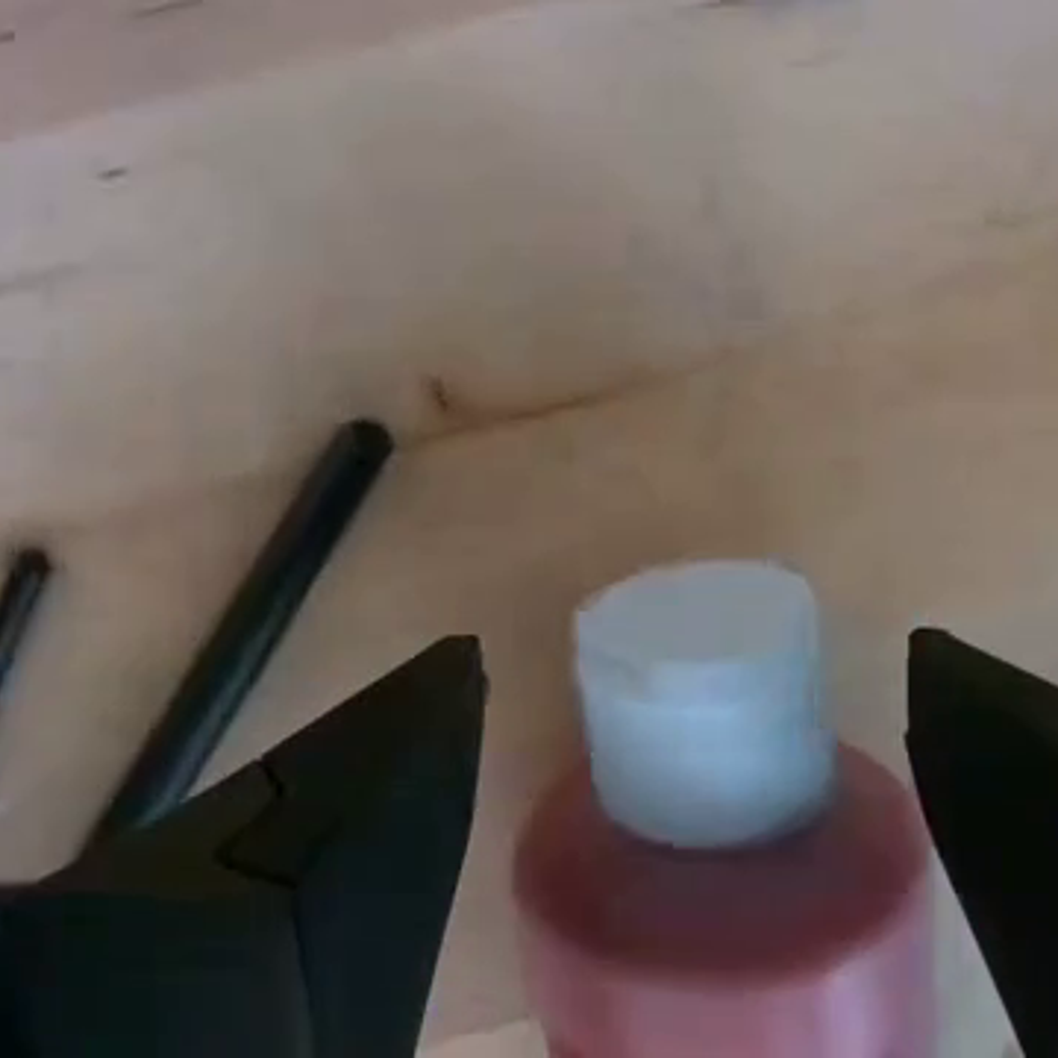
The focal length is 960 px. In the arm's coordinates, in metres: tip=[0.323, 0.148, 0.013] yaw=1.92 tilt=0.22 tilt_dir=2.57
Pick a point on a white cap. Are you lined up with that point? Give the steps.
White cap: at (700, 633)
Going straight down, the gripper lands at: (716, 685)
Offset right in the picture ≈ -0.004 m
Offset up in the picture ≈ 0.008 m
Picture right, in the arm's axes = (cos(yaw), sin(yaw)) = (cos(1.92), sin(1.92)) = (-0.342, 0.940)
Picture up, in the arm's axes = (-sin(yaw), cos(yaw)) = (-0.940, -0.342)
Move = offset right × picture right + offset up × picture up = -0.004 × (-0.342, 0.940) + 0.008 × (-0.940, -0.342) = (-0.006, -0.006) m
Target = tip + move = (0.323, 0.148) + (-0.006, -0.006) = (0.317, 0.142) m
Distance to move = √((-0.006)² + (-0.006)²) = 0.008 m
Lined up (within 0.02 m)? 0.008 < 0.02, so yes
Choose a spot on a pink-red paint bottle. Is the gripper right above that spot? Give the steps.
Pink-red paint bottle: at (721, 853)
Going straight down, the gripper lands at: (716, 685)
Offset right in the picture ≈ -0.002 m
Offset up in the picture ≈ -0.016 m
Picture right, in the arm's axes = (cos(yaw), sin(yaw)) = (cos(1.92), sin(1.92)) = (-0.342, 0.940)
Picture up, in the arm's axes = (-sin(yaw), cos(yaw)) = (-0.940, -0.342)
Move = offset right × picture right + offset up × picture up = -0.002 × (-0.342, 0.940) + (-0.016) × (-0.940, -0.342) = (0.016, 0.004) m
Target = tip + move = (0.323, 0.148) + (0.016, 0.004) = (0.339, 0.152) m
Distance to move = √(0.016² + 0.004²) = 0.016 m
Lined up (within 0.02 m)? 0.016 < 0.02, so yes
